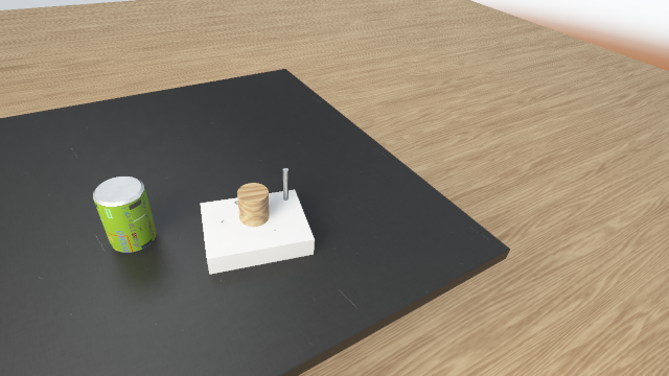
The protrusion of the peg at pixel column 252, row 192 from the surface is 5.6cm.
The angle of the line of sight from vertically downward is 52 deg.
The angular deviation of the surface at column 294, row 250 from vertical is 0 deg.
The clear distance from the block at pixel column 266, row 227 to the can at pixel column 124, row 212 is 7.9cm.
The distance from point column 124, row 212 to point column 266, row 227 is 22.0cm.
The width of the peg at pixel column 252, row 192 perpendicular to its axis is 5.1cm.
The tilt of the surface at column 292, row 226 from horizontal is 0 deg.
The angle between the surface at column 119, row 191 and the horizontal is 0 deg.
